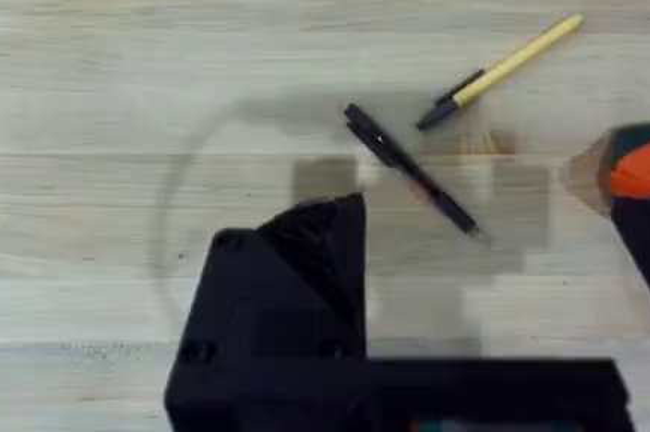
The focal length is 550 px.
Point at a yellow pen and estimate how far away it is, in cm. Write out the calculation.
Pixel: (479, 81)
Opposite edges: (418, 124), (576, 15)
Span in the image = √((576 - 418)² + (124 - 15)²) = 192 px
Actual span ≈ 14.2 cm
Depth = focal length × actual span / span in the image = 550 × 14.2 / 192 = 40.7 cm
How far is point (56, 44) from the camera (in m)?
0.396
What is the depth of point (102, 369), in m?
0.403
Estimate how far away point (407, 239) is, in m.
0.409
